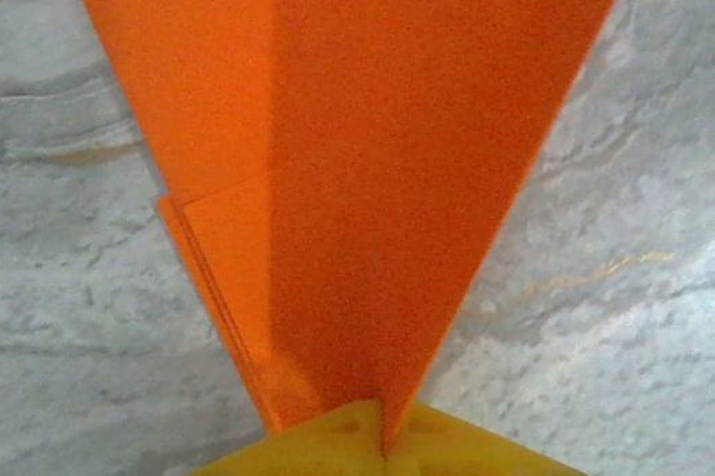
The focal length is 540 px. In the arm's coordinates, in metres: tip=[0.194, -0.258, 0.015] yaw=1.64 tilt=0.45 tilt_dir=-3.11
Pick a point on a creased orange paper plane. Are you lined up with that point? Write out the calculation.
Creased orange paper plane: pixel (367, 147)
Where the gripper would land: (381, 426)
Gap right in the picture ≈ -0.002 m
Gap up in the picture ≈ 0.048 m
Picture right, in the arm's axes = (cos(yaw), sin(yaw)) = (cos(1.64), sin(1.64)) = (-0.069, 0.998)
Picture up, in the arm's axes = (-sin(yaw), cos(yaw)) = (-0.998, -0.069)
Move = gap right × picture right + gap up × picture up = -0.002 × (-0.069, 0.998) + 0.048 × (-0.998, -0.069) = (-0.048, -0.005) m
Goal = tip + move = (0.194, -0.258) + (-0.048, -0.005) = (0.146, -0.263) m
Length of the move = √((-0.048)² + (-0.005)²) = 0.048 m
Lined up (within 0.02 m)? 0.048 ≥ 0.02, so no
